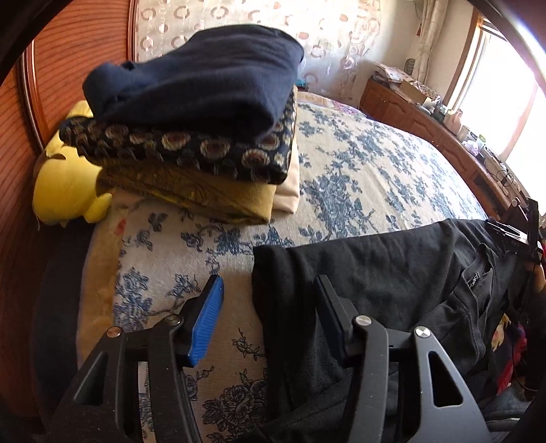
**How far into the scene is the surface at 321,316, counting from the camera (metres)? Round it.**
0.09 m

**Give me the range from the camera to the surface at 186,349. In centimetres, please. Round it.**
6 cm

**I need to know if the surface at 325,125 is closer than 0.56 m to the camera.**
Yes

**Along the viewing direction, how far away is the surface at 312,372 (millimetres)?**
85 mm

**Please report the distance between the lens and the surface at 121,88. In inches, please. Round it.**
4 in

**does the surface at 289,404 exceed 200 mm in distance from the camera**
No

